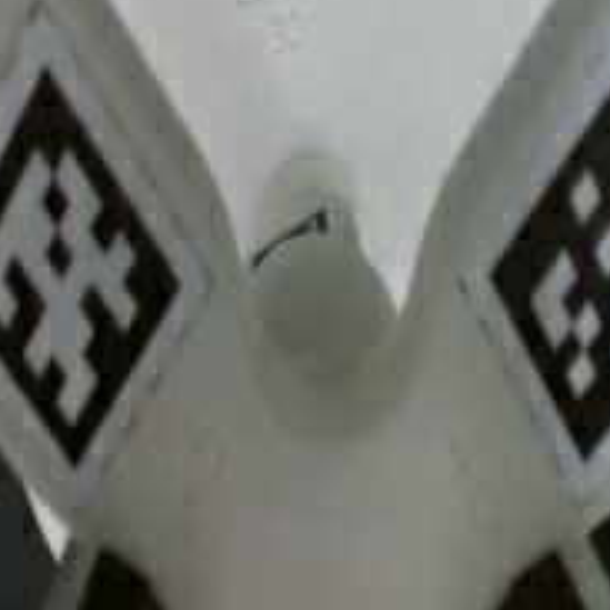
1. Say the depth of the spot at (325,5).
16.0 centimetres.
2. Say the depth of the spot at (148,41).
16.1 centimetres.
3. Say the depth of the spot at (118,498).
6.6 centimetres.
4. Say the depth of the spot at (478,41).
16.2 centimetres.
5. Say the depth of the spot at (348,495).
6.6 centimetres.
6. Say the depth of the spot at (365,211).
17.2 centimetres.
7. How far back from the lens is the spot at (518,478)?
6.6 centimetres.
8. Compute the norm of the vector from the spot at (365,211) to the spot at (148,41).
7.5 centimetres.
